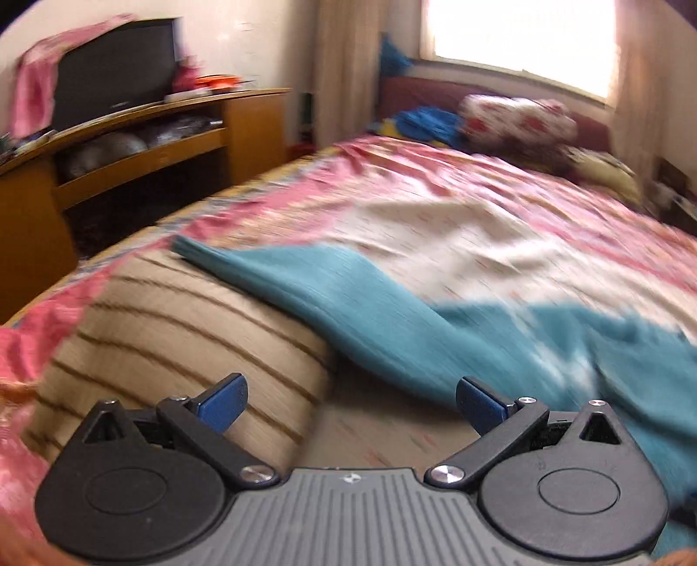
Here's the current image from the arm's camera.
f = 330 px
In terms of distance to the camera, between the spot at pixel x=619, y=195 and the loose sleeve @ x=306, y=296 the larger belongs to the spot at pixel x=619, y=195.
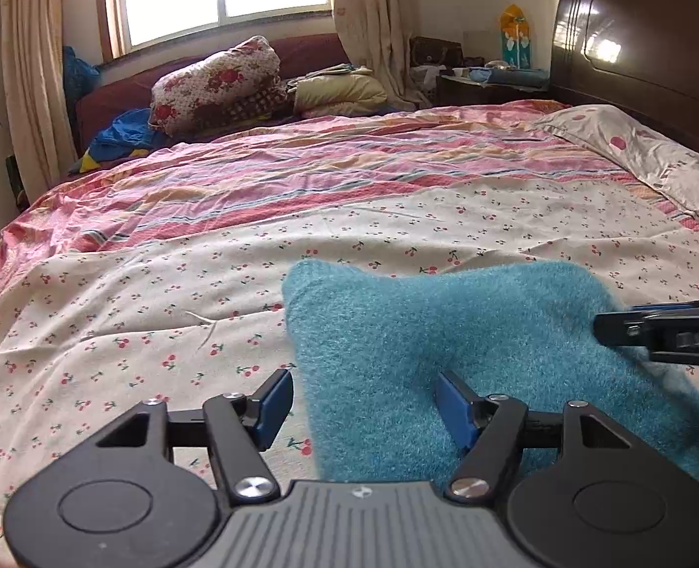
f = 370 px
In terms of distance to the camera, between the cherry-print bedsheet @ x=136, y=306 and the spot at pixel x=541, y=198 the larger belongs to the spot at pixel x=541, y=198.
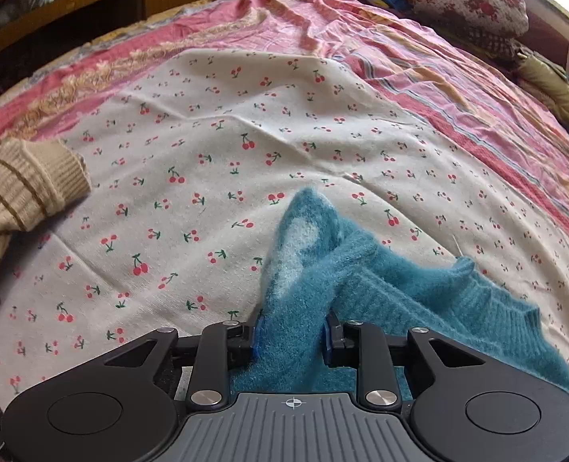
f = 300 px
In terms of distance to the camera, between the pink bedspread @ x=434, y=66 and the spot at pixel x=421, y=118 the larger belongs to the pink bedspread @ x=434, y=66.
